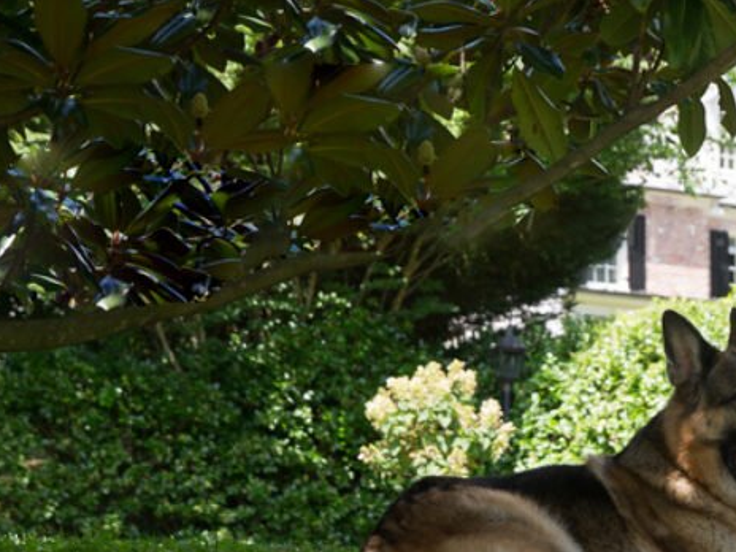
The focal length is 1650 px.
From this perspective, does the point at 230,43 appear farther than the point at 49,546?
No

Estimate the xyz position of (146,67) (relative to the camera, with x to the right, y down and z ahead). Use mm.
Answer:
(-458, -437, 3524)

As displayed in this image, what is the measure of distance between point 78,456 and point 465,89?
10.9 m

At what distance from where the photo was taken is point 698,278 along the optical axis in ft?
125

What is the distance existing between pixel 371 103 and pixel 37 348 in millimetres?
1066

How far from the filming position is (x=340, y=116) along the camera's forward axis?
139 inches

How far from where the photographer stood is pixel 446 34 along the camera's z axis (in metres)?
3.87

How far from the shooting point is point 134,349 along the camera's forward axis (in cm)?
1589

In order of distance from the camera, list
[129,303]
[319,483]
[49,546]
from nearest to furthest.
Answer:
1. [129,303]
2. [49,546]
3. [319,483]

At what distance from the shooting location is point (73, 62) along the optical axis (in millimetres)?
3544

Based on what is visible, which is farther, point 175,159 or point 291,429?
point 291,429

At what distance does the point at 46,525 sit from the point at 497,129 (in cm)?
1026

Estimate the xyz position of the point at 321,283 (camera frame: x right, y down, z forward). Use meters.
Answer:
(-0.45, 0.07, 16.28)

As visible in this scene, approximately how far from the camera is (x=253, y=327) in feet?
51.8

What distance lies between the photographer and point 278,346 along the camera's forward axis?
50.2ft

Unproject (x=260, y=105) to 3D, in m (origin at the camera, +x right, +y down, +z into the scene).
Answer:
(-0.23, -0.37, 3.63)

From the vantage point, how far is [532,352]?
16.3 m

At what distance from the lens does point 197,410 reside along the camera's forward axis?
1485cm

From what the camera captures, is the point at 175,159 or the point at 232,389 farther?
the point at 232,389

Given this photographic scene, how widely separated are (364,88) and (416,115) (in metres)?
0.41

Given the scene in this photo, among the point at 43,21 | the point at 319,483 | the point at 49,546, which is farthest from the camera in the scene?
the point at 319,483

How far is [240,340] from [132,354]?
0.98 meters

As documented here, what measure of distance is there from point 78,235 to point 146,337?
1185 cm
